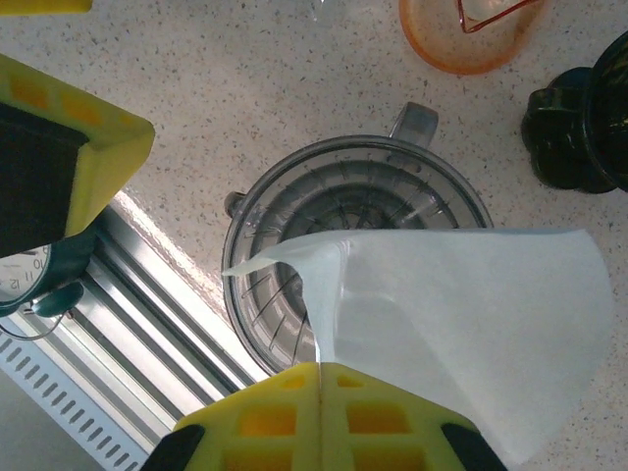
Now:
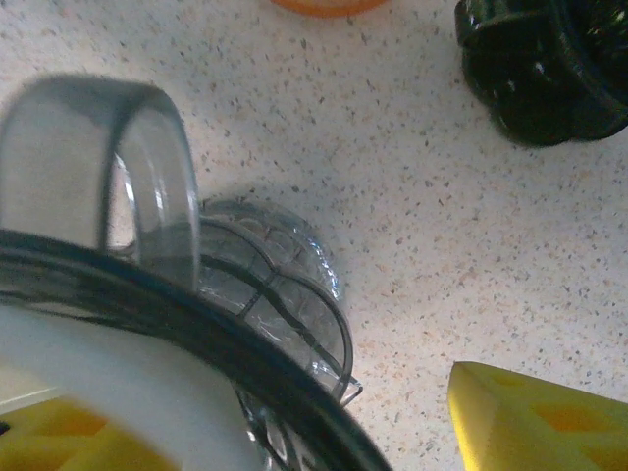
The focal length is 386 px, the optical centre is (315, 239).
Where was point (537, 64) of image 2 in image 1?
[568, 135]
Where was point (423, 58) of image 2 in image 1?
[498, 112]
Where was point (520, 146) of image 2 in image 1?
[544, 184]
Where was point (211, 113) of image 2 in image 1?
[354, 110]
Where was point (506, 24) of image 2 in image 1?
[556, 111]
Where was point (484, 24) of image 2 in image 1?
[545, 108]
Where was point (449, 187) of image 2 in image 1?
[492, 199]
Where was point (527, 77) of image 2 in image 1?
[559, 142]
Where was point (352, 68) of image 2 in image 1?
[452, 106]
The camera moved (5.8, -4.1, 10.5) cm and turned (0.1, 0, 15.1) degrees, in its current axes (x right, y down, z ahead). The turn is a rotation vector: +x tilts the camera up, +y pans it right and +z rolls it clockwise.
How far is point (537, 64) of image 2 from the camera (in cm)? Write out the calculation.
Match in image 1: (568, 135)
Lens distortion: small
With the camera's turn undone = (568, 135) rotated by (-0.1, 0, -15.1) degrees = (532, 73)
Parallax in y = 73 - 64 = 9 px, too small to triangulate
Depth by eye ≈ 18.6 cm
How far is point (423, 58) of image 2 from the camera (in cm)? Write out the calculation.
Match in image 1: (498, 112)
Lens distortion: small
With the camera's turn undone = (498, 112) rotated by (-0.1, 0, -15.1) degrees = (459, 69)
Parallax in x = 459 - 423 = 36 px
Pixels from centre = 459 - 315 = 144 px
Depth = (focal length · move right - pixels from centre · move ahead) / parallax = (386 · 5.8 - 144 · 10.5) / 36 = (2238.8 - 1512) / 36 = 726.8 / 36 = 20.2 cm
